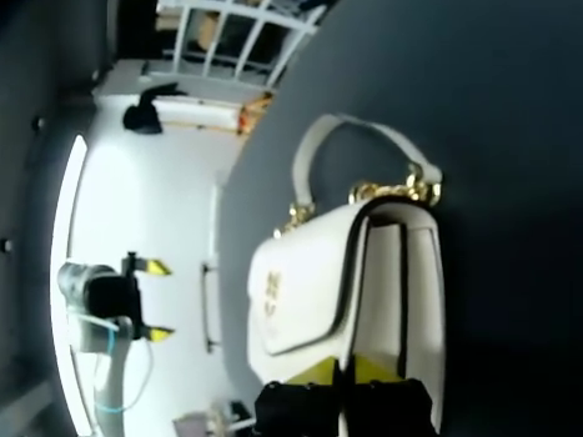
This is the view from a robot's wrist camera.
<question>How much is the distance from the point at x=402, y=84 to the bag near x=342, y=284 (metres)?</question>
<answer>0.15</answer>
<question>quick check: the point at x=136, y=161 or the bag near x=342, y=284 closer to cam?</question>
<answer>bag near x=342, y=284</answer>
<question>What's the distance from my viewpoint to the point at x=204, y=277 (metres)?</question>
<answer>2.27</answer>
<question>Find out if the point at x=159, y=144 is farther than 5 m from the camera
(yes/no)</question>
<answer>No.</answer>
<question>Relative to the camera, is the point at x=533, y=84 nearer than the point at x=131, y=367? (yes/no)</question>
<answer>Yes.</answer>
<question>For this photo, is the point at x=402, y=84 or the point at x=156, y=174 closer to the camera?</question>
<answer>point at x=402, y=84</answer>
